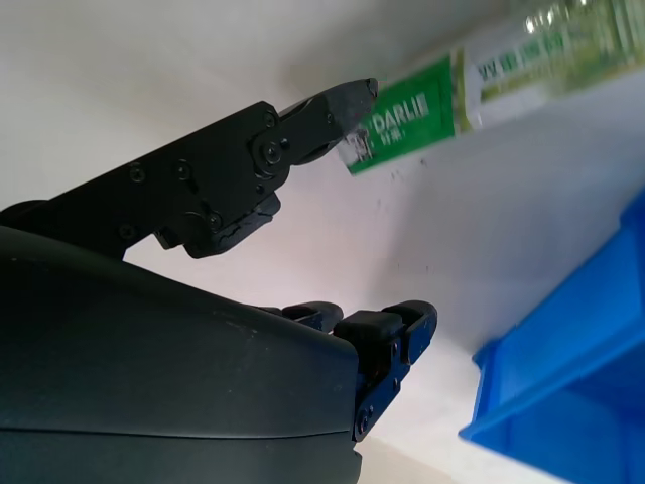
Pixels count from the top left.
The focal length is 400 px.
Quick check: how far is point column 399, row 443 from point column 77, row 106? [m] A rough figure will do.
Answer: ~0.54 m.
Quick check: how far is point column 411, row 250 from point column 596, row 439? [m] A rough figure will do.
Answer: ~0.20 m.
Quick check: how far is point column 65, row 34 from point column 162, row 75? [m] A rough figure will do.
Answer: ~0.06 m.
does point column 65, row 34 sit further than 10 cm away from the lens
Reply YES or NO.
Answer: YES.
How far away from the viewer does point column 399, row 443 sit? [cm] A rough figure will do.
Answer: ~55 cm.
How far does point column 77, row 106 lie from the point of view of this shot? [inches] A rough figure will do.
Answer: ~11 in.
